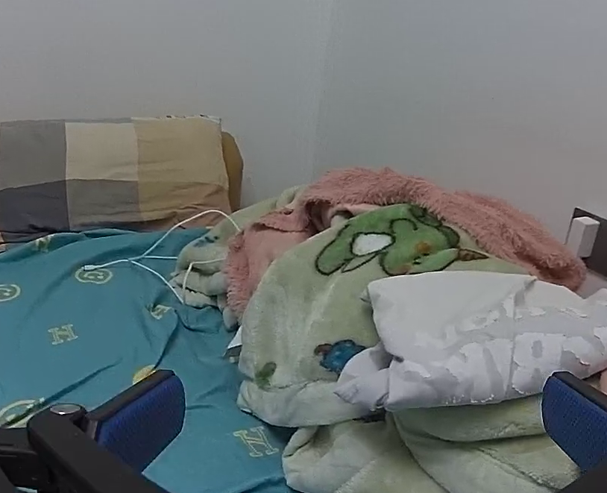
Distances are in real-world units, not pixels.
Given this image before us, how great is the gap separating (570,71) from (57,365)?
926mm

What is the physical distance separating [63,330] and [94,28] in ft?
2.841

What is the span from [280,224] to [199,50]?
2.589 ft

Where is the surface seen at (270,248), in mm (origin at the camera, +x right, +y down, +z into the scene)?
(-51, 3, 850)

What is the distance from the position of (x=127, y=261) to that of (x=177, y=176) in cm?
30.6

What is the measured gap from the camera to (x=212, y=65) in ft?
4.821

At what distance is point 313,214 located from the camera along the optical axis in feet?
2.757

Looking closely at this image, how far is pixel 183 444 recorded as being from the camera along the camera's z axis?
0.616m

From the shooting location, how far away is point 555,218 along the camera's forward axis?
887 millimetres

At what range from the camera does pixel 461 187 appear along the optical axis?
1.103 meters

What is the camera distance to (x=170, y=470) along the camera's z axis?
57.0cm

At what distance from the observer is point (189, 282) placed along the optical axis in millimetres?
1030

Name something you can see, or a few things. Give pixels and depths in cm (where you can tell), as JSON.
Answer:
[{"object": "white garment", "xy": [509, 347], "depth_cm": 43.1}, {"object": "plush green blanket", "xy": [315, 321], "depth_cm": 63.0}, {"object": "checked pillow", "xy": [92, 178], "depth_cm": 119.4}, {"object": "shaggy pink blanket", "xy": [435, 201], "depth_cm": 74.6}, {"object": "thin white cable", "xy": [152, 258]}, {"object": "smooth teal sheet", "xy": [24, 336], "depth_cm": 78.0}]

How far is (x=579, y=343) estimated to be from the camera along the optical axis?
408mm

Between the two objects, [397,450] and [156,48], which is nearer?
[397,450]

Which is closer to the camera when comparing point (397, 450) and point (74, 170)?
point (397, 450)

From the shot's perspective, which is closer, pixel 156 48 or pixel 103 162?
pixel 103 162

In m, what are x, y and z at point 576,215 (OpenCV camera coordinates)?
(0.439, -0.051, 0.825)
